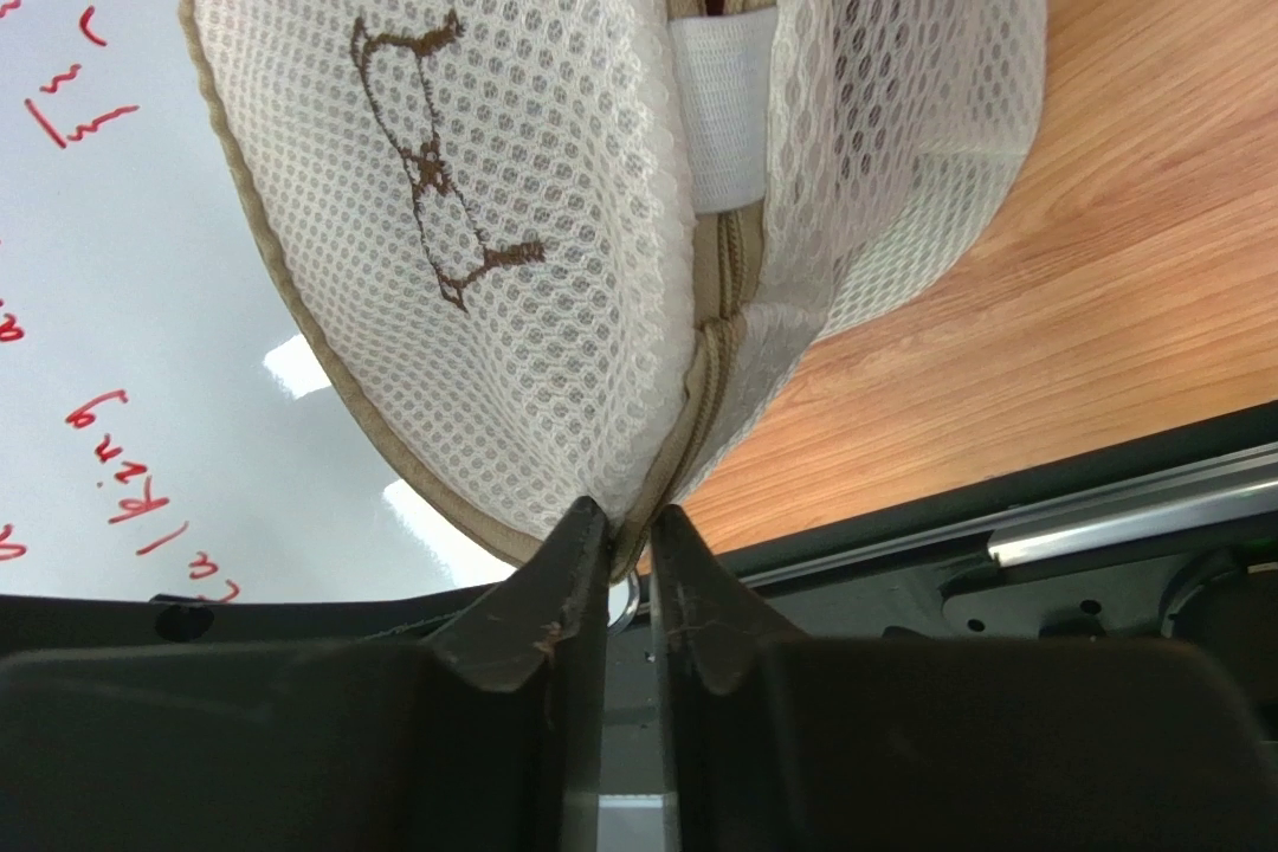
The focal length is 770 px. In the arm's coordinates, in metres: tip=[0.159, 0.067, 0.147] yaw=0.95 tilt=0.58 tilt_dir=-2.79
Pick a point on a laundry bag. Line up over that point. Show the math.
Laundry bag: pixel (544, 303)
Spot straight below the gripper: (833, 274)
Gap right in the image: about -0.017 m
Gap up in the image: about 0.039 m, ignoring height (the point only appears below the landing spot because of the viewpoint)
Image right, in the arm's axes = (cos(yaw), sin(yaw)) = (cos(0.95), sin(0.95)) = (0.582, 0.813)
Image up, in the arm's axes = (-sin(yaw), cos(yaw)) = (-0.813, 0.582)
Move = gap right * image right + gap up * image up = -0.017 * (0.582, 0.813) + 0.039 * (-0.813, 0.582) = (-0.042, 0.009) m
New position = tip + move = (0.159, 0.067) + (-0.042, 0.009) = (0.117, 0.076) m
Distance to move = sqrt((-0.042)^2 + 0.009^2) = 0.043 m
Lined up to begin with (within 0.02 m)? 0.043 >= 0.02, so no
